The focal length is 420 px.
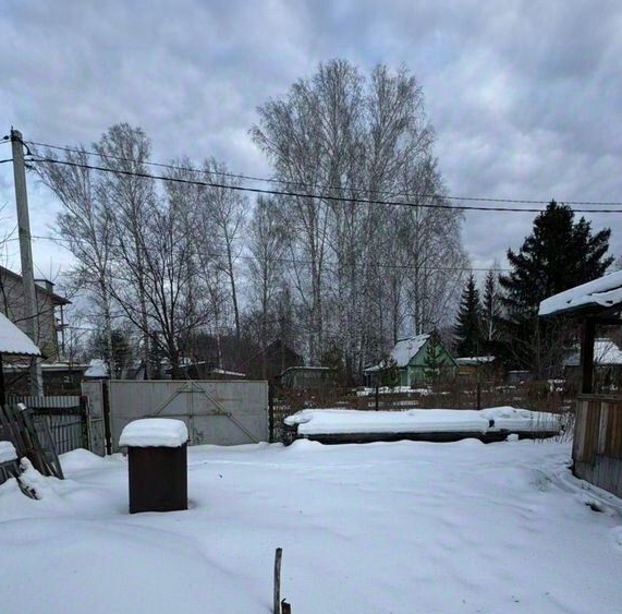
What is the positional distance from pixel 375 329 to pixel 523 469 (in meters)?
13.8

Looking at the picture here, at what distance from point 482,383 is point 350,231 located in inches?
380

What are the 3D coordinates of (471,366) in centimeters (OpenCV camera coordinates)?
(972, 361, 2530)

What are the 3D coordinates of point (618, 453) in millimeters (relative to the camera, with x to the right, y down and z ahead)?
(4075, 1931, 5495)

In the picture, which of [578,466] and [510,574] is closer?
[510,574]

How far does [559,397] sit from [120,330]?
56.9 ft

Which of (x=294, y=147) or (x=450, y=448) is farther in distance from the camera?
(x=294, y=147)

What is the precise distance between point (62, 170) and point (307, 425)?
17.5m

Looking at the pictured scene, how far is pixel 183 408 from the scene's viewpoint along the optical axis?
9704 millimetres

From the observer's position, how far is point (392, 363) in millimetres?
15044

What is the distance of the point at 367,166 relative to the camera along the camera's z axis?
20.3 metres

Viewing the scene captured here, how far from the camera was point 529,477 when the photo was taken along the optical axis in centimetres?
613

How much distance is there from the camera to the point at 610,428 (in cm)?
569

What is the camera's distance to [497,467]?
6658 millimetres

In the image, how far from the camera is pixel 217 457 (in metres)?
8.17

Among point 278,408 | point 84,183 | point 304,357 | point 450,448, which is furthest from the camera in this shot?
point 304,357

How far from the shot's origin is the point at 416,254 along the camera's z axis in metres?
22.3

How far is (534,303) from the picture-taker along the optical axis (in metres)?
20.8

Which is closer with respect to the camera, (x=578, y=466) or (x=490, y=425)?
(x=578, y=466)

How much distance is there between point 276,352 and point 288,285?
12.7 feet

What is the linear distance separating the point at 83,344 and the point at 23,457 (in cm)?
2274

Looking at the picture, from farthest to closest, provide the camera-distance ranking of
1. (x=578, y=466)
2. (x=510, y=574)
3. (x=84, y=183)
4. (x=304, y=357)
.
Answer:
(x=304, y=357) → (x=84, y=183) → (x=578, y=466) → (x=510, y=574)

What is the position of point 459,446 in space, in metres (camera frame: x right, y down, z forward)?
(2.96, 2.77, 8.39)
